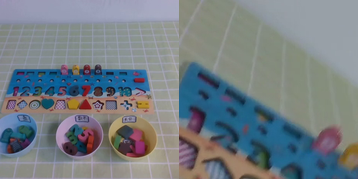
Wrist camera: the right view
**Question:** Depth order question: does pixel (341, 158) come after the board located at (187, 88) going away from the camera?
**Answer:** yes

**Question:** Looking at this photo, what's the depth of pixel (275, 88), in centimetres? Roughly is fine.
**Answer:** around 62 cm

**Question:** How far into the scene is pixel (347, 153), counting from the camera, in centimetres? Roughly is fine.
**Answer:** around 55 cm

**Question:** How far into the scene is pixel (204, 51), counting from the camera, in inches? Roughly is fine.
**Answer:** around 23 in

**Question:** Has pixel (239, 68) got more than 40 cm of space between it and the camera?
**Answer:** yes

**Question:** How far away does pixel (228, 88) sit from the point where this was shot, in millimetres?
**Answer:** around 532 mm

